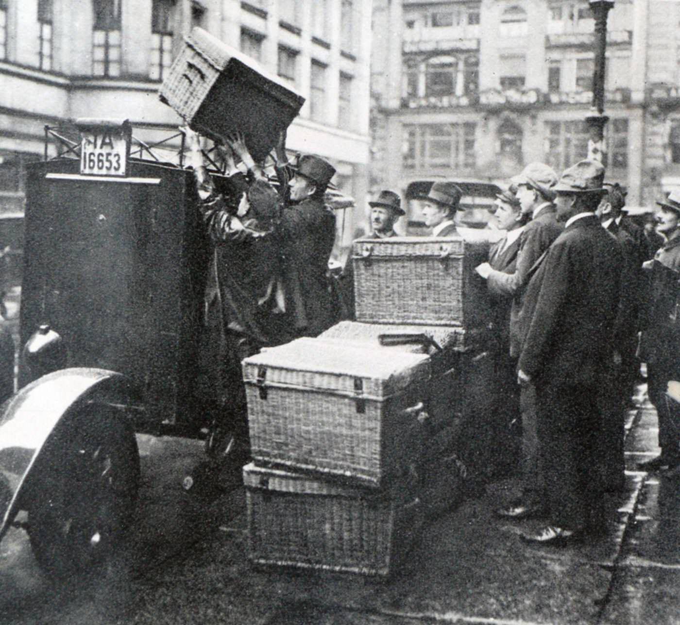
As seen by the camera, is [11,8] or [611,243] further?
[11,8]

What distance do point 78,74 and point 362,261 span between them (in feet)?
61.8

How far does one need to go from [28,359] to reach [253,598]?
1897 mm

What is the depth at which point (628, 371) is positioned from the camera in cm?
838

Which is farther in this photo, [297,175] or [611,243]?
[297,175]

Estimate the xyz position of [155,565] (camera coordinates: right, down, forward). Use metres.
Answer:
(-0.95, 1.30, 4.42)

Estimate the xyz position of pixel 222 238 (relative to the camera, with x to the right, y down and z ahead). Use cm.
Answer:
(-71, -45, 524)

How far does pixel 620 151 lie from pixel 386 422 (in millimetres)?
48622

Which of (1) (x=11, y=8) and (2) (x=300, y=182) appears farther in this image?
(1) (x=11, y=8)

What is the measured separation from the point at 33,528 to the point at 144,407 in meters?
1.67

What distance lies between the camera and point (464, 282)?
5328 millimetres

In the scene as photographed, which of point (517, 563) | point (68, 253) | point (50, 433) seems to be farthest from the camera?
point (68, 253)

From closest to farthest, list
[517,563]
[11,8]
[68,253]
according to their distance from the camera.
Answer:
[517,563] < [68,253] < [11,8]

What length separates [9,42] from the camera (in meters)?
18.3

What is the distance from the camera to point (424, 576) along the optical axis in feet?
14.3

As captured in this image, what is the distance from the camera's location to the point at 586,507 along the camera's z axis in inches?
193

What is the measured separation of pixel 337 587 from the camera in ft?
13.8

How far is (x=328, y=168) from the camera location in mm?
6121

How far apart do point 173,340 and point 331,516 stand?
1688mm

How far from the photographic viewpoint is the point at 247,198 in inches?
211

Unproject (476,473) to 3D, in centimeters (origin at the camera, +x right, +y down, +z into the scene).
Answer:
(94, 110, 589)

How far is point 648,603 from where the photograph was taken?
408 cm

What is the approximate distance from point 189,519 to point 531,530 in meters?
2.05
